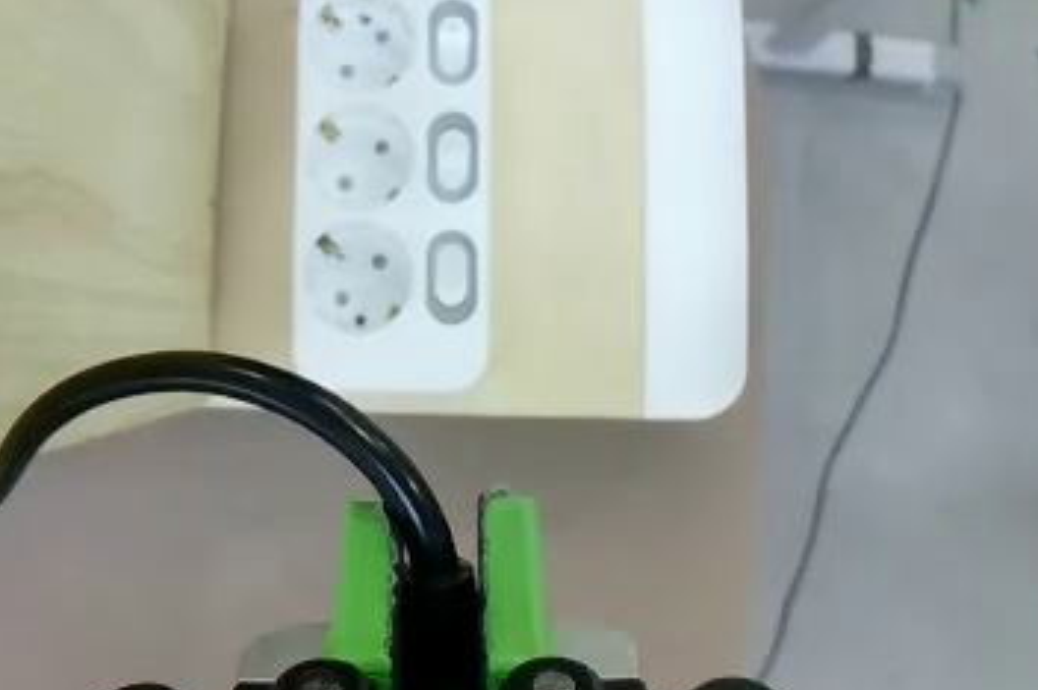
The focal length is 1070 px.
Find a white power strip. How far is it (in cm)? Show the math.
Position in the image: (393, 225)
Edge pixels: (296, 148), (490, 148)
Size in pixels = 490 − 296 = 194 px
Real size ≈ 6.9 cm
Depth = focal length × real size ÷ size in pixels = 1070 × 6.9 ÷ 194 = 38.1 cm
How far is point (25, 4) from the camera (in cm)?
21.4
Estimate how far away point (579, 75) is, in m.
0.409
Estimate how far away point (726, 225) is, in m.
0.401
